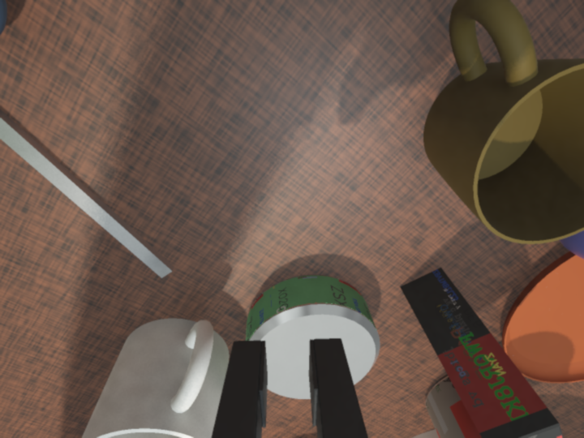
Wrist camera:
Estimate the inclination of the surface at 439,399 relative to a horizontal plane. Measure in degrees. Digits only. 90
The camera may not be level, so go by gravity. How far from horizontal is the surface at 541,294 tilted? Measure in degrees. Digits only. 0
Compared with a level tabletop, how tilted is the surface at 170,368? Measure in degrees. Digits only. 89
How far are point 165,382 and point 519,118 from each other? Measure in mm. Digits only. 237
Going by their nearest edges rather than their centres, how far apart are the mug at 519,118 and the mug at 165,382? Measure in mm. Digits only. 146
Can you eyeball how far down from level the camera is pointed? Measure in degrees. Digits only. 61
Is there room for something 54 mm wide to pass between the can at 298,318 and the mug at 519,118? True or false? True
